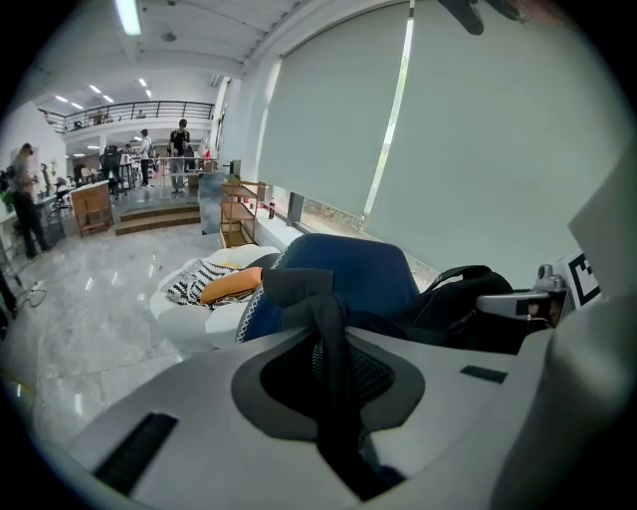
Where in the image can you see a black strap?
(327,369)

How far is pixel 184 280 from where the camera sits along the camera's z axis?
0.77 m

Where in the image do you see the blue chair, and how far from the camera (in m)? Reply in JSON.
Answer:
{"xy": [357, 275], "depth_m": 0.301}

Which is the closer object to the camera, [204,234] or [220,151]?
[204,234]

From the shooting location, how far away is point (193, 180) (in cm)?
278.7

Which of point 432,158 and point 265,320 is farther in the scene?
point 432,158

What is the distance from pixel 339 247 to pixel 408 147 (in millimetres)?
698

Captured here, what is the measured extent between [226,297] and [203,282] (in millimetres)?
311

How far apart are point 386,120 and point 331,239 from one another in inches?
32.51

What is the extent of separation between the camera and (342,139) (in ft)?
2.72

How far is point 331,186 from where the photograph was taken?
0.97 m

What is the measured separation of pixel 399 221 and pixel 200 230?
2401 mm

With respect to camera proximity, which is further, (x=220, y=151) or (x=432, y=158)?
(x=220, y=151)

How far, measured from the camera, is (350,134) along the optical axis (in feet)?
2.56

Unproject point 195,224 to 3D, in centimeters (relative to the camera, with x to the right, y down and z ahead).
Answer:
(-190.8, -44.8, 193.5)

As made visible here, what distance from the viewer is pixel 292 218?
147.9 centimetres

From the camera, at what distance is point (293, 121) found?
1132 millimetres

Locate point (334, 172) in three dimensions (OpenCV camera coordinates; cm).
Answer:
(11.0, -53.7, 92.7)

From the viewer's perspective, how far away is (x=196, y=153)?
4.42 m
